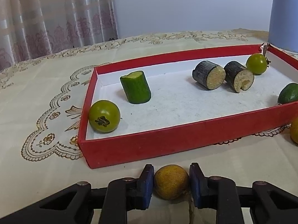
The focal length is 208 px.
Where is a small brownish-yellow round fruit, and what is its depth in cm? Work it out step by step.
Position in the image: (170, 182)
Opposite edges: (171, 164), (171, 200)
Apparent size = 200 - 164 = 36 px
True size: about 2.5 cm
Depth = focal length * true size / apparent size = 208 * 2.5 / 36 = 14.4 cm
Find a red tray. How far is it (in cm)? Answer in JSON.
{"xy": [182, 139], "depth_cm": 18.1}
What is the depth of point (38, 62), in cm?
50.2
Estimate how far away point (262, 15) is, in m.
1.007
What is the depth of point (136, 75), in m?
0.254
